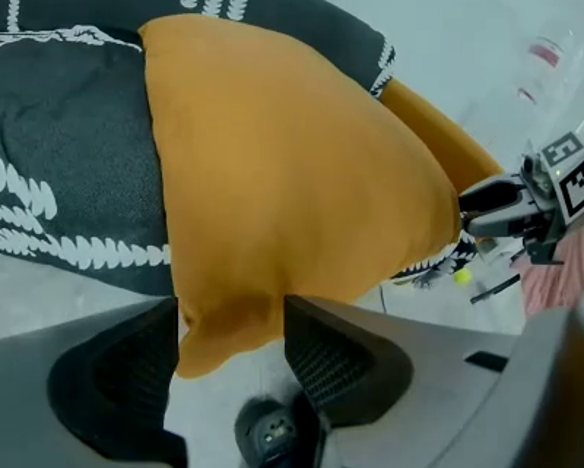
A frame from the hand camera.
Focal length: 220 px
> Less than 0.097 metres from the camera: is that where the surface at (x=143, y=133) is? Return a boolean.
false
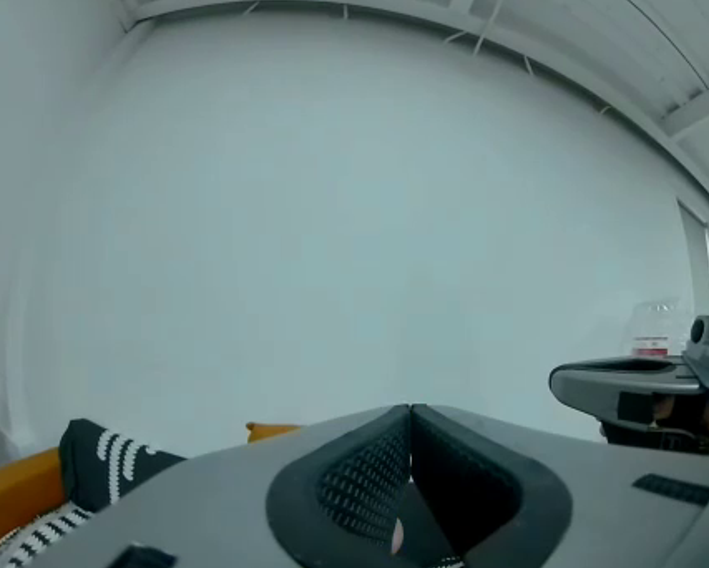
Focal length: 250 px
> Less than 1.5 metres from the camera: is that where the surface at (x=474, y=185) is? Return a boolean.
true
